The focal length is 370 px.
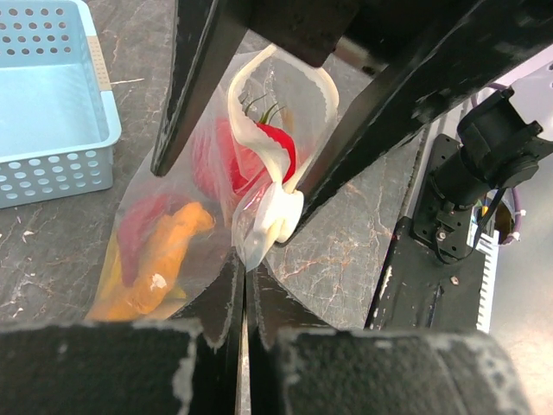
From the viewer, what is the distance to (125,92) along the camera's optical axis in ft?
1.474

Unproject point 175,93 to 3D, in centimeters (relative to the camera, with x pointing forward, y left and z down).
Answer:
(12.6, 3.5, -3.9)

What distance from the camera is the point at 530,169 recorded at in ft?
1.322

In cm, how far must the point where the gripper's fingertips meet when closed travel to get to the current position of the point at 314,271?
26.4

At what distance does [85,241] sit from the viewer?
34.6cm

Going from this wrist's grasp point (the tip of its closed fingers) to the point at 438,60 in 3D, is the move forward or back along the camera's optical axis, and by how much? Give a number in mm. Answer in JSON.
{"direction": "back", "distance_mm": 45}

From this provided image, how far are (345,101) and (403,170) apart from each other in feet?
0.440

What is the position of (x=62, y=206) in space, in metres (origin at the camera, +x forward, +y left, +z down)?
(0.356, 0.213, -0.001)

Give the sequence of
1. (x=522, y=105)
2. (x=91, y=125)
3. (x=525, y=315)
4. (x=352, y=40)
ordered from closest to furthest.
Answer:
(x=352, y=40) < (x=522, y=105) < (x=91, y=125) < (x=525, y=315)

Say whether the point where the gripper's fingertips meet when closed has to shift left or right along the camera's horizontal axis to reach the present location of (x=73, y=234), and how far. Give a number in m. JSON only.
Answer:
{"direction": "left", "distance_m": 0.184}

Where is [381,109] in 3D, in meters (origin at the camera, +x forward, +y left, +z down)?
(0.116, -0.032, -0.030)

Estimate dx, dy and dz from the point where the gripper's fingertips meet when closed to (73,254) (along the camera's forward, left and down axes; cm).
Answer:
(18.8, 17.9, 2.5)

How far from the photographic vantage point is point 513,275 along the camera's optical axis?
0.480 m

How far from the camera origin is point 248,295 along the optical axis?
0.321 feet

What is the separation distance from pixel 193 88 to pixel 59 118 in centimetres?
35.7

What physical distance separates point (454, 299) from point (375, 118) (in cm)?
38.0

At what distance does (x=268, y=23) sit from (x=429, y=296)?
0.367 metres

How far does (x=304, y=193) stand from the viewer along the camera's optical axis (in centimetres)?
14.0

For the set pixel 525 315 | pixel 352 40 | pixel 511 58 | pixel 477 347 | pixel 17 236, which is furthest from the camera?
pixel 525 315

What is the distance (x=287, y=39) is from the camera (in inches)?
6.14

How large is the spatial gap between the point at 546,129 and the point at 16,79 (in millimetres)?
563

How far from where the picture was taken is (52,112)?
1.324 ft

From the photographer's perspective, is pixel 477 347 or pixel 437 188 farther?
pixel 437 188

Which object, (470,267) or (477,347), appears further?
(470,267)

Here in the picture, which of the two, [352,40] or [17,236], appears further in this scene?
[17,236]

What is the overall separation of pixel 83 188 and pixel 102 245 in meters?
0.061

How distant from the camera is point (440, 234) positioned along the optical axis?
462 millimetres
